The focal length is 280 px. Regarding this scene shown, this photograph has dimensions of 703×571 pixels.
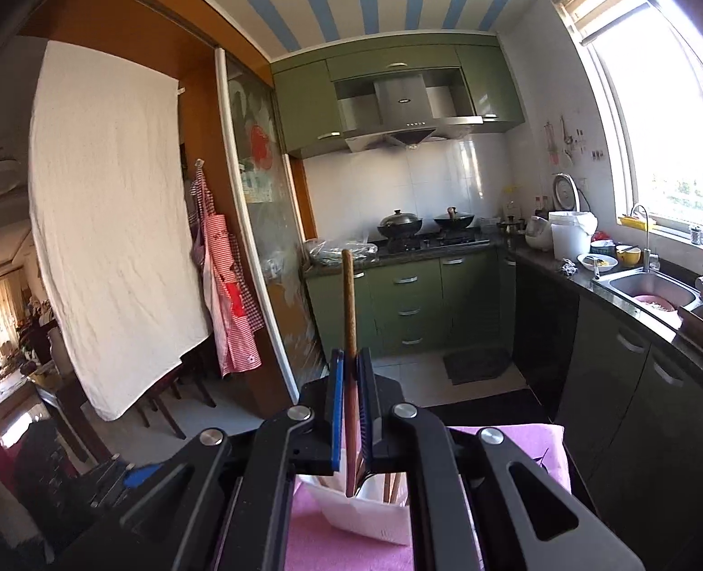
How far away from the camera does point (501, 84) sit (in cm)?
142.3

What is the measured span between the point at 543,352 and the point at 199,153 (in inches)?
78.55

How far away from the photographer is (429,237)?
6.544 feet

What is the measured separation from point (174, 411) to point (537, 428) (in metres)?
2.33

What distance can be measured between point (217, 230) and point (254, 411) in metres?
1.23

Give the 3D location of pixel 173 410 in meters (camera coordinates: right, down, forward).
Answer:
(-1.422, 0.998, 1.746)

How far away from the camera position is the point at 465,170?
201.8cm

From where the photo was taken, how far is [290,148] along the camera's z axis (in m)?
1.76

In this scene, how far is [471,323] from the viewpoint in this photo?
1.81m

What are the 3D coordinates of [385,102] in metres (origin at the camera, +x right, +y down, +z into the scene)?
(0.245, -1.291, 1.663)

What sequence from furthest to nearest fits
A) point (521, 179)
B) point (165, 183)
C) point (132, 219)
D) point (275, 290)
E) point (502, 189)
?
point (502, 189)
point (521, 179)
point (275, 290)
point (165, 183)
point (132, 219)

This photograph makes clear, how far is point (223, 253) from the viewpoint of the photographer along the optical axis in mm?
1213

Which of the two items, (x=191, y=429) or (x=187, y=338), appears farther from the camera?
(x=191, y=429)

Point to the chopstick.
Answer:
(349,310)

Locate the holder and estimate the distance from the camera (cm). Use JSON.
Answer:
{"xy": [371, 514], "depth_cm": 24.0}

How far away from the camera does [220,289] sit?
3.984 feet

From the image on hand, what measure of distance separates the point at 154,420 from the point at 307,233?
1.97 meters

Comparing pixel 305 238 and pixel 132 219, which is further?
pixel 305 238

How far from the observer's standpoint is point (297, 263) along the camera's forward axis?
6.028 ft
